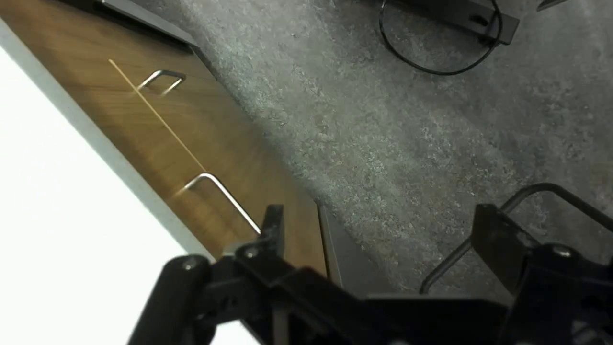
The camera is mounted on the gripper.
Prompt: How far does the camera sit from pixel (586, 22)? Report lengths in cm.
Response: About 103.6 cm

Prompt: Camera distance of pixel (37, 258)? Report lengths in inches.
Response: About 10.3 in

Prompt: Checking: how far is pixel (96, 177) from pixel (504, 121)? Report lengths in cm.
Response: About 114.2 cm

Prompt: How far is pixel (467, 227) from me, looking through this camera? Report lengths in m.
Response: About 1.154 m

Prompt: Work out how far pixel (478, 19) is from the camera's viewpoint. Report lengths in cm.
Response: About 97.8 cm

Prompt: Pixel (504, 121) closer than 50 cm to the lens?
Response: No

